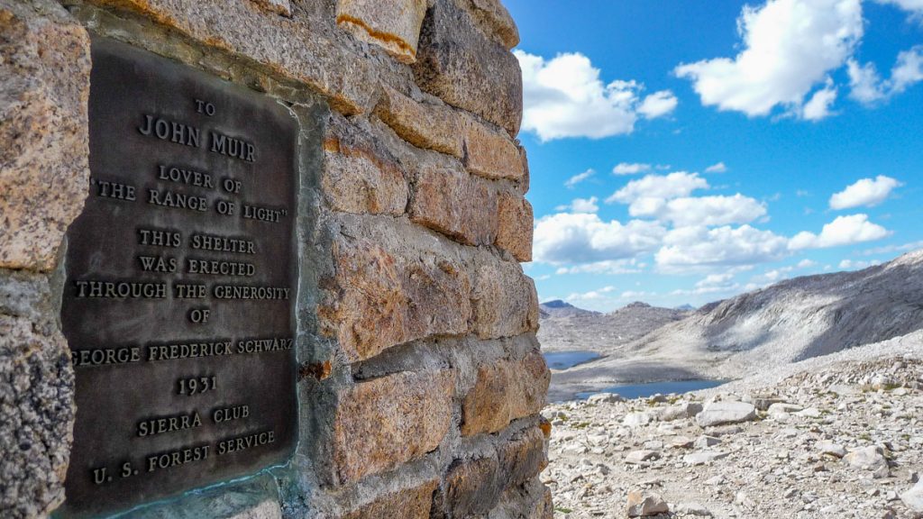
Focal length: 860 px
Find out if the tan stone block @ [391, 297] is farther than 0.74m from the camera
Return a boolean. true
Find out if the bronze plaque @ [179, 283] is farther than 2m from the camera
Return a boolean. false
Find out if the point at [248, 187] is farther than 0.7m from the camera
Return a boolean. true
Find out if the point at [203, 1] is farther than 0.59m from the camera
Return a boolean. true
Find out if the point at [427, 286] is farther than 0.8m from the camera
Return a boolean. true
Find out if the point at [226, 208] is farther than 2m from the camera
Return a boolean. false
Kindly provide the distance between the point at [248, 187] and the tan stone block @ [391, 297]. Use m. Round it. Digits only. 0.3
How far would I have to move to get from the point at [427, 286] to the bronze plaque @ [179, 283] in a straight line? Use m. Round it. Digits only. 0.5
